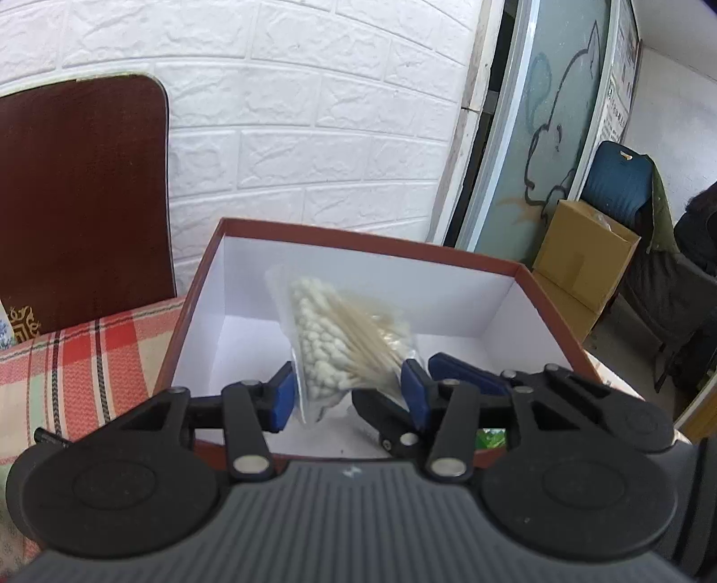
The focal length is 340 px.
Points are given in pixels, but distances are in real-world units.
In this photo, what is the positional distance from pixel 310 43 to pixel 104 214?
0.285 metres

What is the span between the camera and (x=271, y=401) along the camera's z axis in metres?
0.100

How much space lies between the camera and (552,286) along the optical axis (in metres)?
1.064

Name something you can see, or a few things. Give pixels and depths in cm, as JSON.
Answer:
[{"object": "cardboard carton", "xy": [583, 265], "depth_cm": 94.4}, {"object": "open brown box", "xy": [359, 238], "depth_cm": 27.3}, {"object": "plaid tablecloth", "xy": [76, 359], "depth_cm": 22.6}]

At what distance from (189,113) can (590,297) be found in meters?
1.231

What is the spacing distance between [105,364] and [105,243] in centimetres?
11.4

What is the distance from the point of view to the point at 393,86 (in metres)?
0.409

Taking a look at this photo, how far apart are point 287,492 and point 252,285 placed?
248mm

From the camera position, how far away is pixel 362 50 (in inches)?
13.70

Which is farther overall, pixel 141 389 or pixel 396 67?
pixel 396 67

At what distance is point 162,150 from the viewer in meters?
0.257

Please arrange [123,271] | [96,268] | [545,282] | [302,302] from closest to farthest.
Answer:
[302,302]
[96,268]
[123,271]
[545,282]

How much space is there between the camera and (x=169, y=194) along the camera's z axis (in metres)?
0.305

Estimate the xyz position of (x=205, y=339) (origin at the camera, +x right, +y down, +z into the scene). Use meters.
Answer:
(-0.102, 0.035, 0.222)

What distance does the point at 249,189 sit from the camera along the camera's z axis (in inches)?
14.49

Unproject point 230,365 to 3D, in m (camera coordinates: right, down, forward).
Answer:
(-0.101, 0.064, 0.270)

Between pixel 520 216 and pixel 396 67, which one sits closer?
pixel 396 67

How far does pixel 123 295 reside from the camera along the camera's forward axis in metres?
0.295
